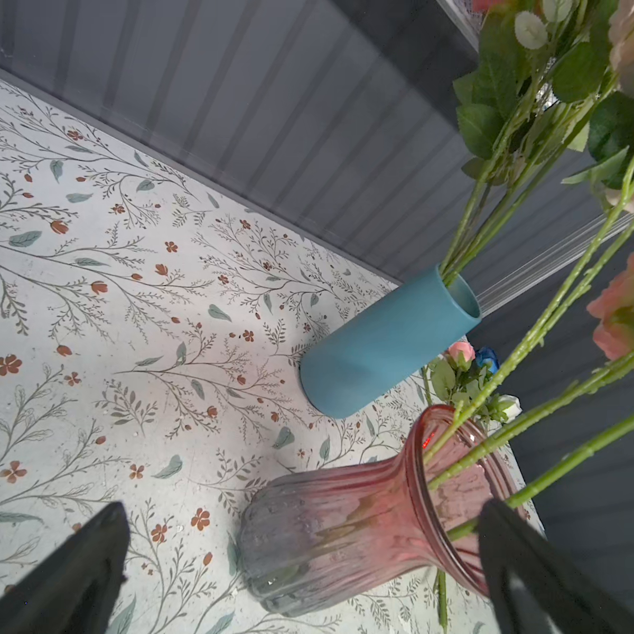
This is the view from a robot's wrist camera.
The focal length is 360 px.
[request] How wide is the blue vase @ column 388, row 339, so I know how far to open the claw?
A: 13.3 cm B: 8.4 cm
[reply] B
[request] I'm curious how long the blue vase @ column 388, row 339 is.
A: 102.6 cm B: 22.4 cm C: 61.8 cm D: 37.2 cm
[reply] B
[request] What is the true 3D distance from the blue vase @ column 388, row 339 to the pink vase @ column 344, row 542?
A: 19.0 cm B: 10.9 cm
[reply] A
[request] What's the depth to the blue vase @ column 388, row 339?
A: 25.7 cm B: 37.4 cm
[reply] B
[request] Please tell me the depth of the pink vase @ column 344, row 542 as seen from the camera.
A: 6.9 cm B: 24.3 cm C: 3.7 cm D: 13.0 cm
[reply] B
